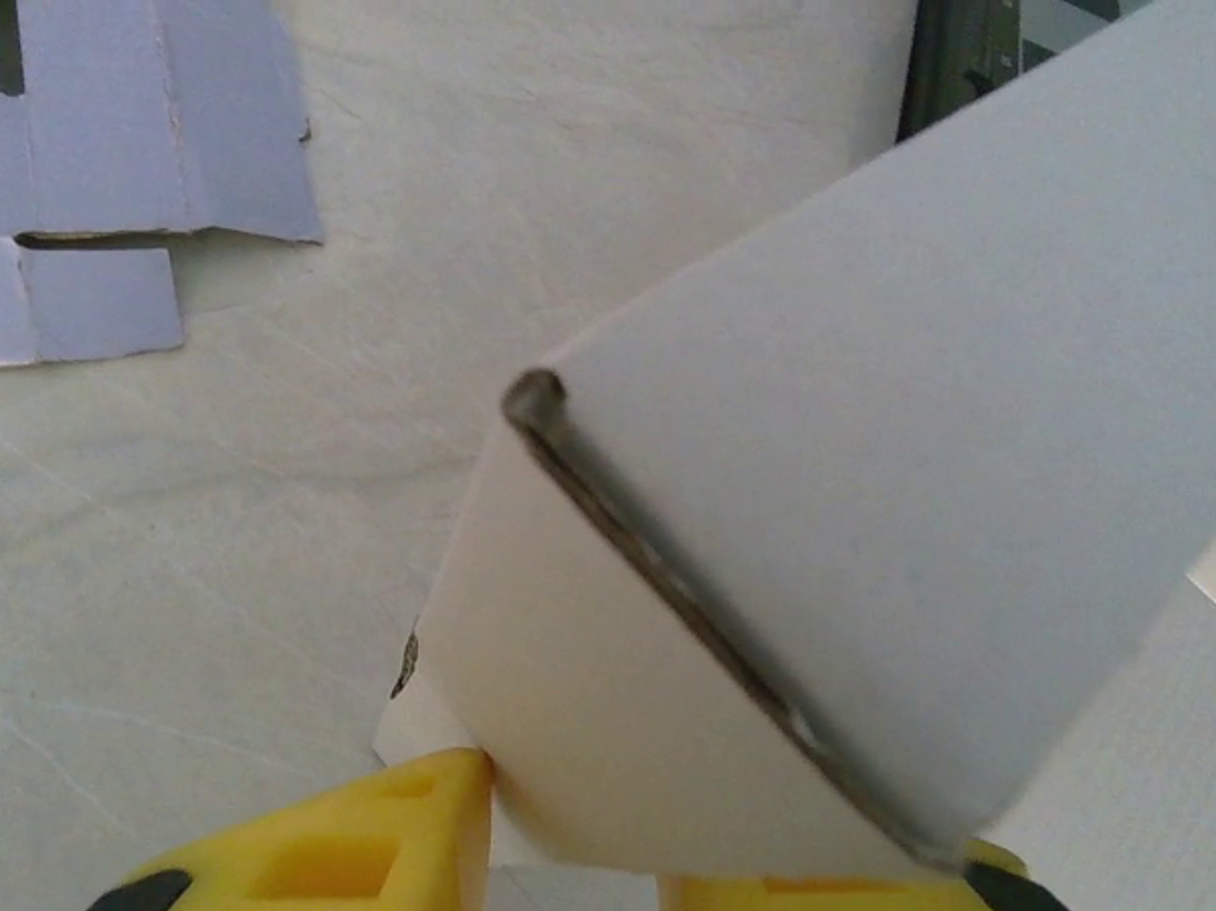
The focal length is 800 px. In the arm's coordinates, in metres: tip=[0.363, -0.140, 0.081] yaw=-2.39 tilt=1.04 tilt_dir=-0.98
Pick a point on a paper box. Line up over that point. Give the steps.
Paper box: pixel (821, 534)
Where the gripper would land: (570, 787)
Offset right in the image ≈ -0.002 m
Offset up in the image ≈ 0.003 m
Image right, in the arm's axes = (cos(yaw), sin(yaw)) = (cos(-2.39), sin(-2.39)) = (-0.731, -0.683)
Image up, in the arm's axes = (-sin(yaw), cos(yaw)) = (0.683, -0.731)
Move = offset right · image right + offset up · image up = -0.002 · (-0.731, -0.683) + 0.003 · (0.683, -0.731) = (0.004, -0.001) m
Goal = tip + move = (0.363, -0.140) + (0.004, -0.001) = (0.367, -0.141) m
Length of the move = √(0.004² + (-0.001)²) = 0.004 m
Lined up to begin with (within 0.02 m)? 0.004 < 0.02, so yes
